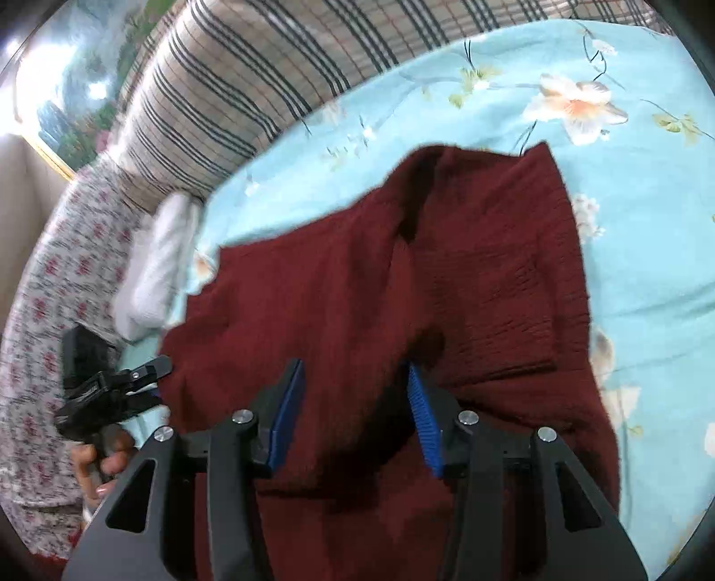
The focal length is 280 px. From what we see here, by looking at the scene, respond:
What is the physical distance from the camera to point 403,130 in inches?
10.01

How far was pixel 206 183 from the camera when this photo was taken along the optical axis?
19.93 inches

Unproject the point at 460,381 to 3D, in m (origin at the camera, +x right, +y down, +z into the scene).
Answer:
(0.054, 0.044, 0.128)

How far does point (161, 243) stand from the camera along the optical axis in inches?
19.29

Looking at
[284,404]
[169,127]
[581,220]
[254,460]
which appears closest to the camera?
[254,460]

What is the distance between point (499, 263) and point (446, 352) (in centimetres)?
6.0

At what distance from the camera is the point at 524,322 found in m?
0.119

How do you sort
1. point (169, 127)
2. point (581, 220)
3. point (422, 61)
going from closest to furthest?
point (581, 220) → point (422, 61) → point (169, 127)

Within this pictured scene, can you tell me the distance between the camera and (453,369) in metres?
0.131

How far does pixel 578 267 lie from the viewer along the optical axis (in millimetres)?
107

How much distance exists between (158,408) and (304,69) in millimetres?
561

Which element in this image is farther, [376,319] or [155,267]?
[155,267]

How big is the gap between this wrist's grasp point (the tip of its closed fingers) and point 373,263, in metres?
0.063

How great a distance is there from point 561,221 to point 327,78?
363 mm

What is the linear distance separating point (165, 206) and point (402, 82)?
58.4 cm

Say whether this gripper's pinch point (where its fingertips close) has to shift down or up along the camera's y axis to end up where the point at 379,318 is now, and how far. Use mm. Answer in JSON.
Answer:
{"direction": "up", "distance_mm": 24}

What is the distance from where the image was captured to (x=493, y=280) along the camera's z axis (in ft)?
0.459

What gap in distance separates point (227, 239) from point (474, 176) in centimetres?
36.3

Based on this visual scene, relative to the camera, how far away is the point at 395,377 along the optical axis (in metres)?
0.122

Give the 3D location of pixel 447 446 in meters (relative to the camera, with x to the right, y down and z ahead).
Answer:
(0.027, 0.044, 0.067)

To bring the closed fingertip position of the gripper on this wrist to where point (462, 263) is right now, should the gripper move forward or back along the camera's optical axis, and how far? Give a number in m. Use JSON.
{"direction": "forward", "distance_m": 0.026}

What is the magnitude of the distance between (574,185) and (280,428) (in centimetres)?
21.2

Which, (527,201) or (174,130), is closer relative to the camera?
(527,201)

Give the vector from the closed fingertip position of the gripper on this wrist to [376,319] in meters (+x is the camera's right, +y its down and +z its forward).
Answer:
(0.010, -0.024, 0.012)

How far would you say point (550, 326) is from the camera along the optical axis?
109 millimetres

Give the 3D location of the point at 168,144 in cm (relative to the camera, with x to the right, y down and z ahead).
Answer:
(-38.2, -30.7, 40.5)

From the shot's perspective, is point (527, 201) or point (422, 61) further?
point (422, 61)
